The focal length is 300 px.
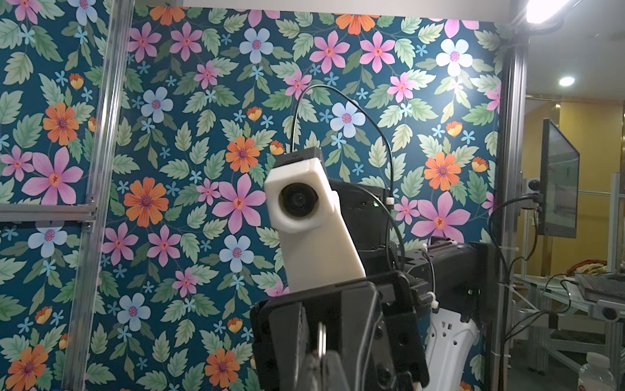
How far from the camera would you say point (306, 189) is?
0.588 feet

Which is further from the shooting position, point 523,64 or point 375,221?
point 523,64

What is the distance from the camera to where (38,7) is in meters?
0.637

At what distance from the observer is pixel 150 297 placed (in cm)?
79.7

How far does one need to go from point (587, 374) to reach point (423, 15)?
3.103 feet

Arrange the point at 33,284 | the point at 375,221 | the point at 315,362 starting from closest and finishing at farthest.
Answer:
the point at 315,362 < the point at 375,221 < the point at 33,284

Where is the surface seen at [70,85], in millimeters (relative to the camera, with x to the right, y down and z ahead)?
(-557, -239, 726)

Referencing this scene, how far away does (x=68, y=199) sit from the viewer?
0.747m

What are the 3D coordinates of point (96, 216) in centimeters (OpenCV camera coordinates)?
(-55.4, 5.0, 80.4)

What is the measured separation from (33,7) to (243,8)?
431mm

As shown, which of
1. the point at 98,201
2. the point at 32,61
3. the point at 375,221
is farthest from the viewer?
the point at 98,201

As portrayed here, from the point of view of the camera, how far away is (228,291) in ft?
2.551

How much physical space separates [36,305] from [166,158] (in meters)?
0.408

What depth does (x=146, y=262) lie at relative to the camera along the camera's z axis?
2.641ft

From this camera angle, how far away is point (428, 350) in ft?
1.502

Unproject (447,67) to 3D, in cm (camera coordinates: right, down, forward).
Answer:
(33.7, -29.8, 74.7)

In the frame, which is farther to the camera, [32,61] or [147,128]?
[147,128]

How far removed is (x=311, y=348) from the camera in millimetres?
179

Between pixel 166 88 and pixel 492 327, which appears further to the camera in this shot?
pixel 166 88

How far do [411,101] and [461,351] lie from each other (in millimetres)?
537

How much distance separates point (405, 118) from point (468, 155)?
0.176 metres

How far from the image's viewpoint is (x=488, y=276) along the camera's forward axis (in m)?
0.470

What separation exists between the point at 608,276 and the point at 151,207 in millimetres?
1205
